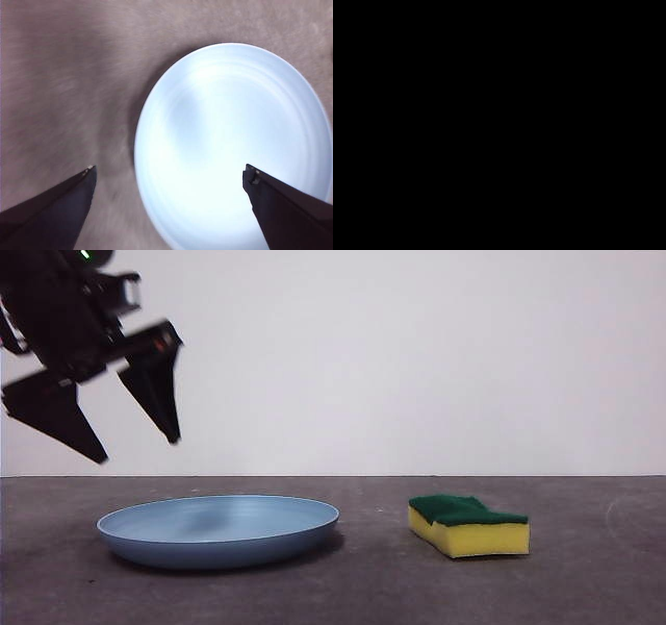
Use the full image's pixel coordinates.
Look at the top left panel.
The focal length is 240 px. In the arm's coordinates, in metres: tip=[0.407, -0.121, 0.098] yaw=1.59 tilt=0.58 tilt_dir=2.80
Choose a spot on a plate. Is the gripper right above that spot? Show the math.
Plate: pixel (234, 151)
Where the gripper would land: (149, 171)
Offset right in the picture ≈ 0.087 m
Offset up in the picture ≈ 0.020 m
Picture right, in the arm's axes = (cos(yaw), sin(yaw)) = (cos(1.59), sin(1.59)) = (-0.019, 1.000)
Picture up, in the arm's axes = (-sin(yaw), cos(yaw)) = (-1.000, -0.019)
Move = offset right × picture right + offset up × picture up = 0.087 × (-0.019, 1.000) + 0.020 × (-1.000, -0.019) = (-0.022, 0.087) m
Goal = tip + move = (0.407, -0.121) + (-0.022, 0.087) = (0.385, -0.034) m
Length of the move = √((-0.022)² + 0.087²) = 0.090 m
Lined up (within 0.02 m)? 0.090 ≥ 0.02, so no
